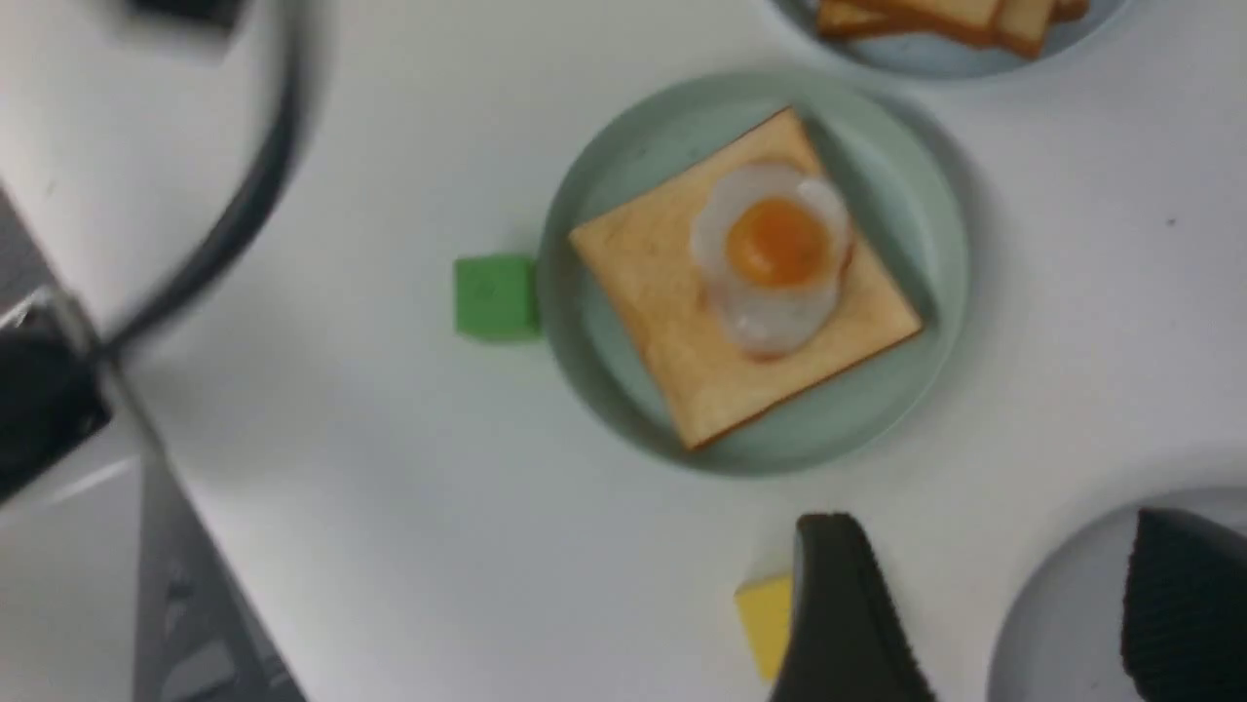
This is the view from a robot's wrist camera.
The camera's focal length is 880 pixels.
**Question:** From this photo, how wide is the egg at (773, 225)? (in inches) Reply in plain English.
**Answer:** The width of the egg at (773, 225) is 2.6 inches.

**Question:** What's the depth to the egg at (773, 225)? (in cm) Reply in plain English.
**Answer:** The distance from the camera to the egg at (773, 225) is 37.3 centimeters.

